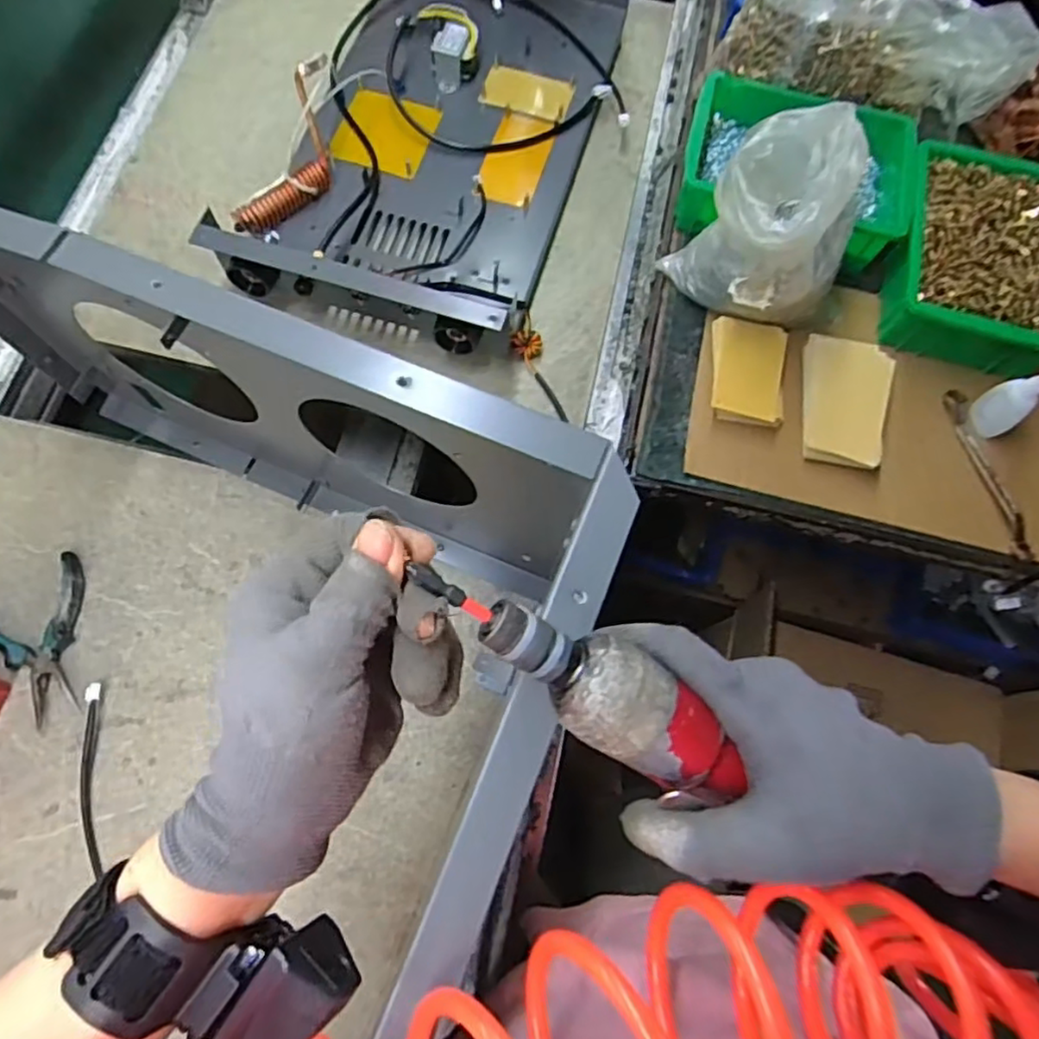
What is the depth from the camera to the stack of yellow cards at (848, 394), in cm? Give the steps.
Opposite edges: (848, 339), (848, 467)
Real size across the line of sight ~ 13.3 cm
Apparent size = 467 - 339 = 128 px
Focal length ~ 650 px
Distance from the camera = focal length * real size / apparent size = 650 * 13.3 / 128 = 67.5 cm
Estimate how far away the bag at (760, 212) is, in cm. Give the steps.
Opposite edges: (853, 104), (711, 311)
Real size across the line of sight ~ 25.1 cm
Apparent size = sqrt((853 - 711)**2 + (311 - 104)**2) = 251 px
Distance from the camera = focal length * real size / apparent size = 650 * 25.1 / 251 = 65.0 cm
